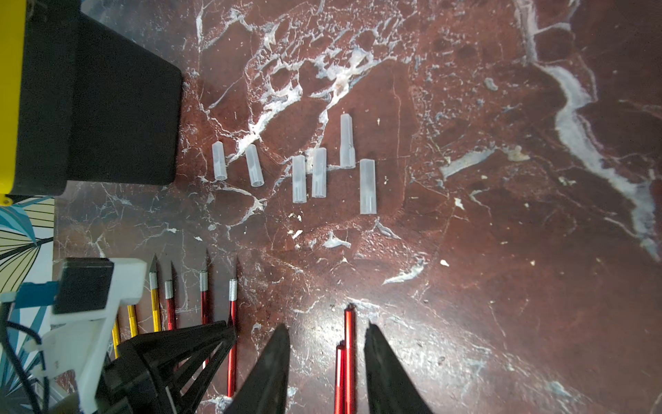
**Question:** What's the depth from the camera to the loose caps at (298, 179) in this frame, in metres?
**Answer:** I'd say 0.210 metres.

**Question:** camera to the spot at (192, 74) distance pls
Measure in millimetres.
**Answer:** Roughly 294 millimetres from the viewpoint.

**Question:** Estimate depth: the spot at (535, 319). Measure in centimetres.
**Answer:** Somewhere near 14.3 centimetres.

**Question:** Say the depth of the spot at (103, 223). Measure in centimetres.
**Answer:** That's 39.1 centimetres.

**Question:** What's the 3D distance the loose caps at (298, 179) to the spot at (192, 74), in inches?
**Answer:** Roughly 8.4 inches in a straight line.

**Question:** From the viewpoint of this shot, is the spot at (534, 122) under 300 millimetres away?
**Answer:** yep

